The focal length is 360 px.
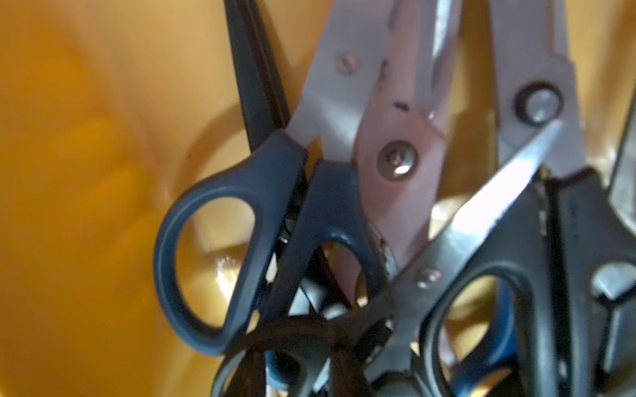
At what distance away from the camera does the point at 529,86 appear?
82mm

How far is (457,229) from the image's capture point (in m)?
0.09

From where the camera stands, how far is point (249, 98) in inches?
3.82

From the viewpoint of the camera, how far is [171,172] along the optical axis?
0.11 meters

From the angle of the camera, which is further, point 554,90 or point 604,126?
point 604,126

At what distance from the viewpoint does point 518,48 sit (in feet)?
0.27

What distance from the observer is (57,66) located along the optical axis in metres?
0.09

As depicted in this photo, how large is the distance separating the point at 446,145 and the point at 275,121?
47 millimetres

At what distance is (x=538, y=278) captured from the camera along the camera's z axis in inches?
3.59

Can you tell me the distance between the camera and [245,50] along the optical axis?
0.09 m

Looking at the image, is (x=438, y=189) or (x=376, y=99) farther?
(x=438, y=189)

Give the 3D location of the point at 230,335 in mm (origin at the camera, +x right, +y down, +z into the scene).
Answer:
(-24, 34, 96)

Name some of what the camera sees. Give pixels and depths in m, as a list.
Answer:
- black-handled steel scissors (521,244): 0.089 m
- shallow yellow plastic storage box (1,147): 0.071 m

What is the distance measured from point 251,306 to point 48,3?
0.09 m

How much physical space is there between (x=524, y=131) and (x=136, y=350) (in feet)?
0.36

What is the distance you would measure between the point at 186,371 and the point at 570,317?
107 mm

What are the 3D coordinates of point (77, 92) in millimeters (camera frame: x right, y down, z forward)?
(-66, -27, 92)
